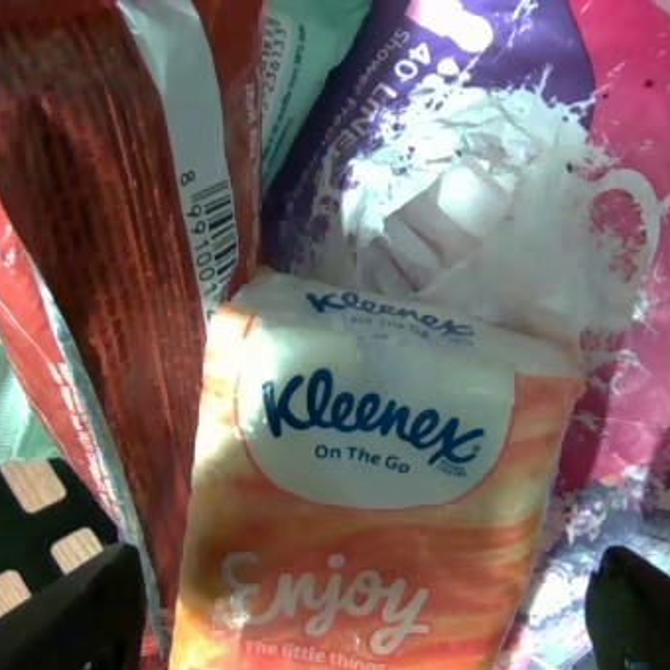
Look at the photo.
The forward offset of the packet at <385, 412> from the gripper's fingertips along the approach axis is 0.7 cm.
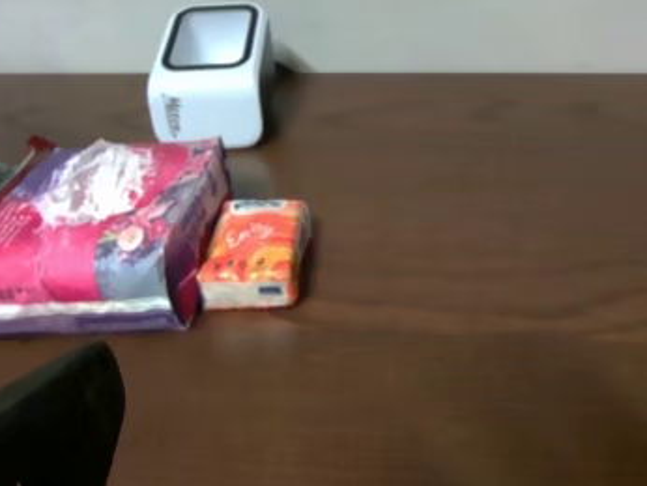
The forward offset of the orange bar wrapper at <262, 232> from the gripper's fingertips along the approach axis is 22.4 cm.
